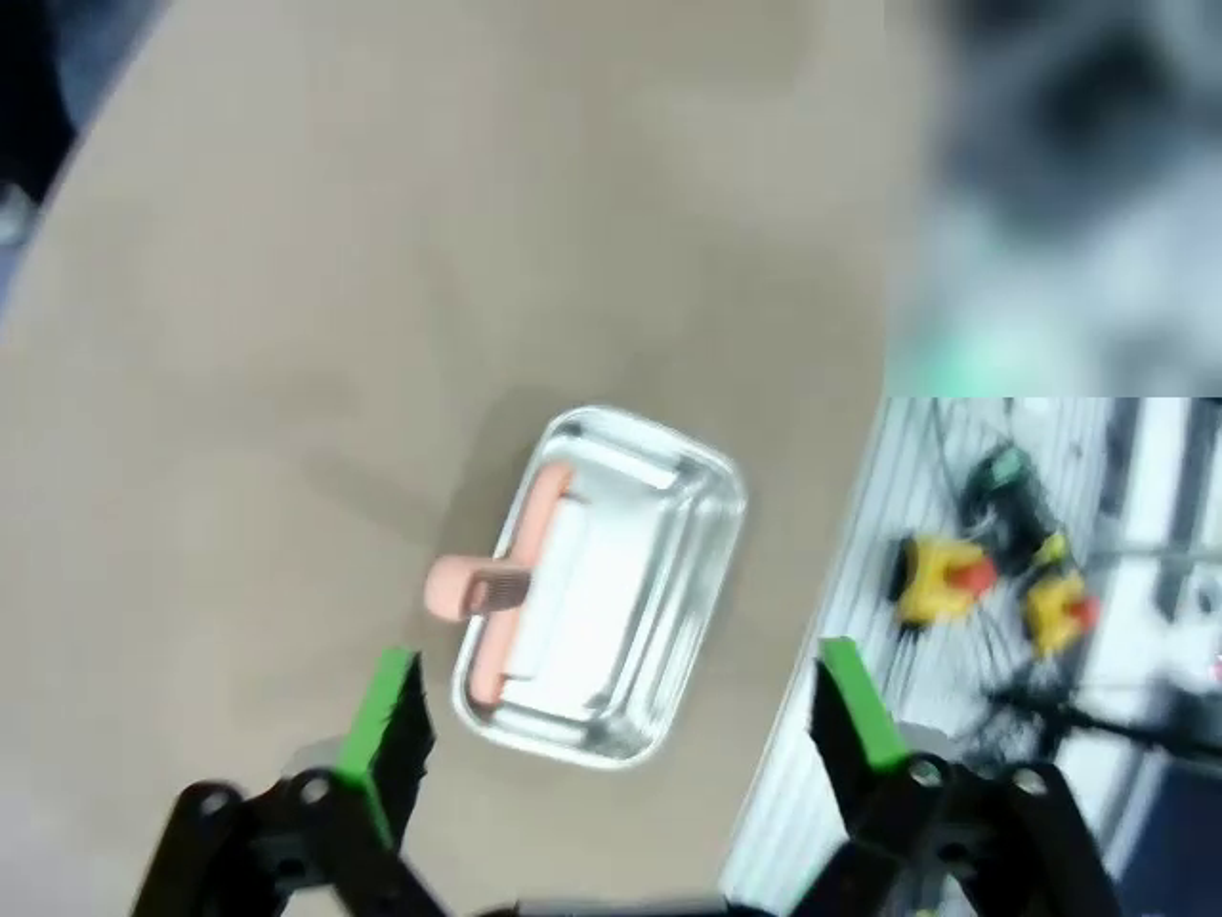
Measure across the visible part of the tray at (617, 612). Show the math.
Real span ≈ 19.3 cm
Edges: (543, 754), (658, 424)
Span in the image = √((658 - 543)² + (754 - 424)²) = 349 px
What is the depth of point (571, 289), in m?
0.425
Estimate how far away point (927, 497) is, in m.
0.693
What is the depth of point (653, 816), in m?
0.438
